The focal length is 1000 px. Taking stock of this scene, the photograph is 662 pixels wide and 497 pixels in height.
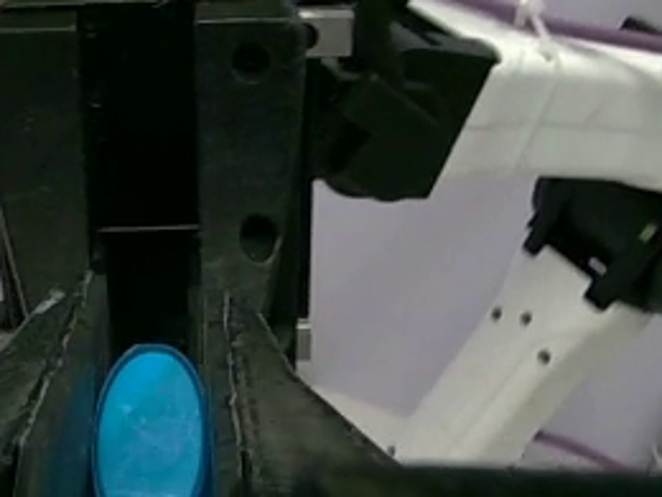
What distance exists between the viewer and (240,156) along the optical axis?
0.18 meters

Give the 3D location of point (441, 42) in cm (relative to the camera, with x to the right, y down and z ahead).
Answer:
(3.4, -6.5, 31.7)

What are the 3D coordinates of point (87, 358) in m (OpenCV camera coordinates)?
(-0.027, 0.012, 0.110)

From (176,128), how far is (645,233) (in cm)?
36.1

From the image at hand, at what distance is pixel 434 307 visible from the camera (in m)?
0.87

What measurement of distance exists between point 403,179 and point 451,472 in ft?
0.94

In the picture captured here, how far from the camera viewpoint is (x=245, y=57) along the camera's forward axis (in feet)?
0.57

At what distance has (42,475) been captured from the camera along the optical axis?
78 millimetres

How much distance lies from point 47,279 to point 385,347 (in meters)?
0.73

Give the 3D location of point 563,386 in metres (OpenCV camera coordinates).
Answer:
(0.119, 0.071, 0.546)

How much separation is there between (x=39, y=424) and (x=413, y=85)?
0.23 meters

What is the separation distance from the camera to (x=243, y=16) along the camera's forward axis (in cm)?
17.2

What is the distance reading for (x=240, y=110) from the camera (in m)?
0.17

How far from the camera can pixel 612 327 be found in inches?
20.58

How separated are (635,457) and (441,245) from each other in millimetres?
267

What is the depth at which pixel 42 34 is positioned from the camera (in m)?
0.17

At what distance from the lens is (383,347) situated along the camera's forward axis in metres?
0.90
